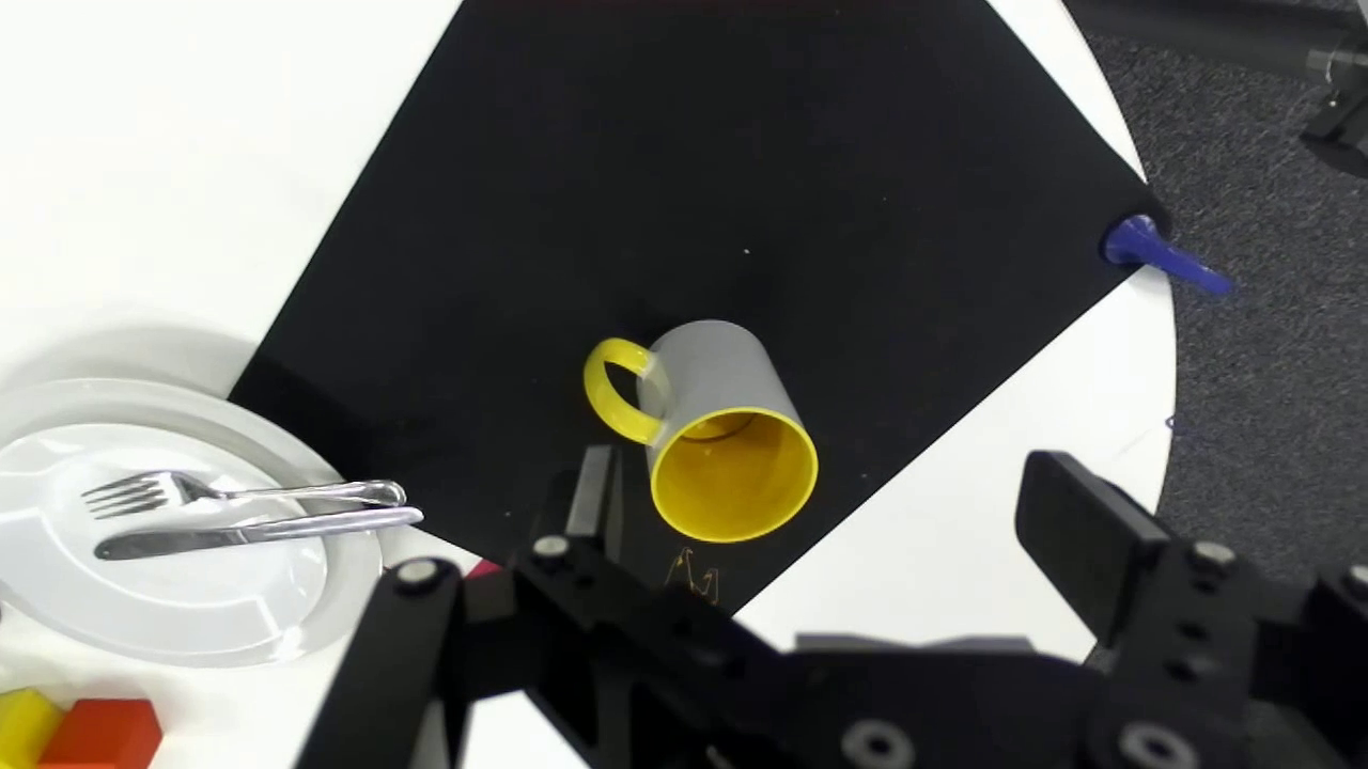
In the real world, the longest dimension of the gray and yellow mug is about 11.9 cm.
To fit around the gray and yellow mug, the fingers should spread 7.7 cm.
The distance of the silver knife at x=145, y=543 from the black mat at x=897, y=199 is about 48.5 cm.
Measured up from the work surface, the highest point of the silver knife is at 3.8 cm.
